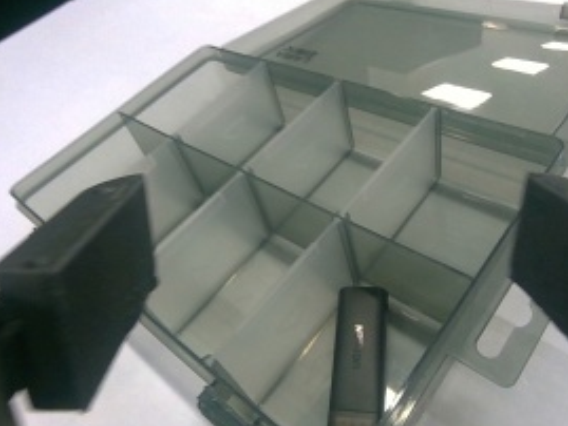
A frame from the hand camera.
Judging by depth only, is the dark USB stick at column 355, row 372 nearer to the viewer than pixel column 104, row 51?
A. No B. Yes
B. Yes
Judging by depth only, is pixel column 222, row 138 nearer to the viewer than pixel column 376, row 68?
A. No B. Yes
B. Yes
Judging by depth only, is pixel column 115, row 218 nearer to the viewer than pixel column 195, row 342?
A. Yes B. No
A. Yes
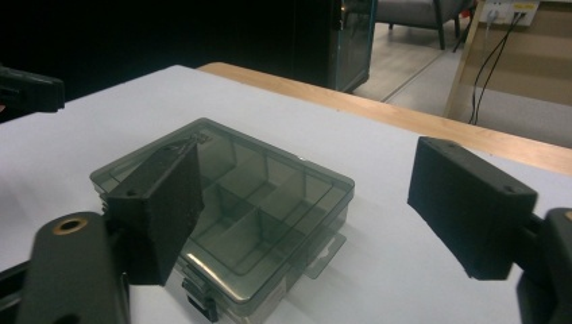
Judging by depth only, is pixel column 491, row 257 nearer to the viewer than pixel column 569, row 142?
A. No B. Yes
B. Yes
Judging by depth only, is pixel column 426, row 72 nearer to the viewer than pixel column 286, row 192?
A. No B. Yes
A. No
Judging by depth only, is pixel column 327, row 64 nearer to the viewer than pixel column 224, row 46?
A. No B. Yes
A. No
